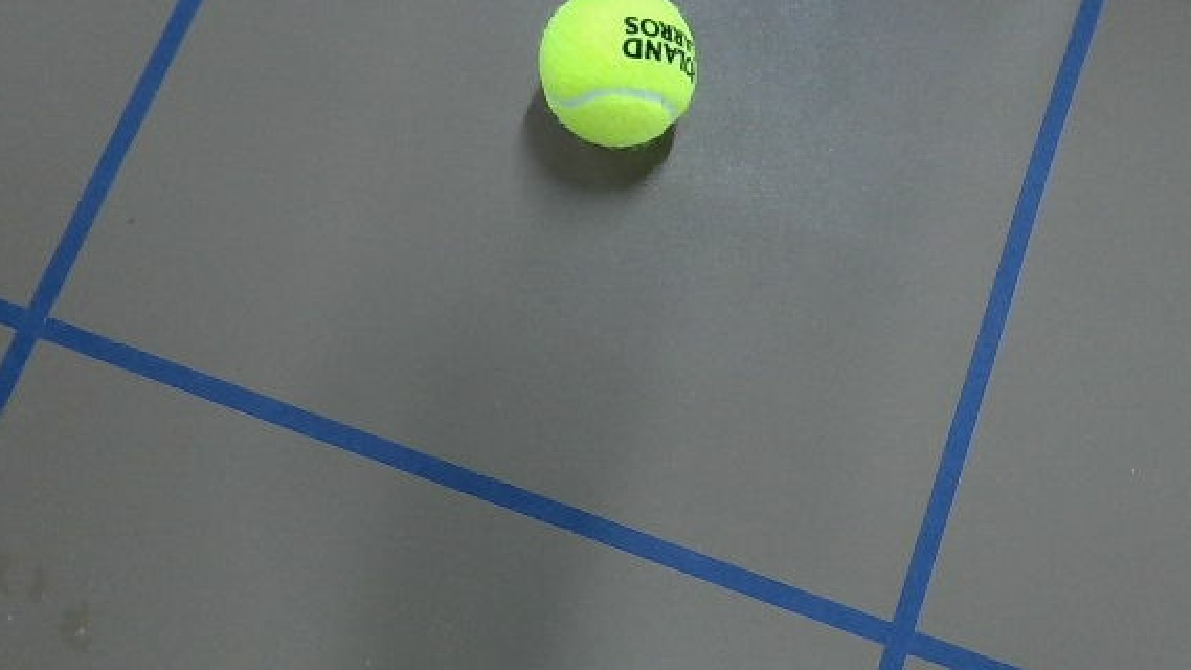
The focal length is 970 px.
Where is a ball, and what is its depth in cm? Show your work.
Pixel: (616, 47)
Opposite edges: (538, 64), (695, 64)
Apparent size = 695 - 538 = 157 px
True size ≈ 6.5 cm
Distance from the camera = focal length · true size / apparent size = 970 · 6.5 / 157 = 40.2 cm
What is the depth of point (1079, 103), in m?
0.458
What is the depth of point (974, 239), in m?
0.445
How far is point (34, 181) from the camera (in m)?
0.435
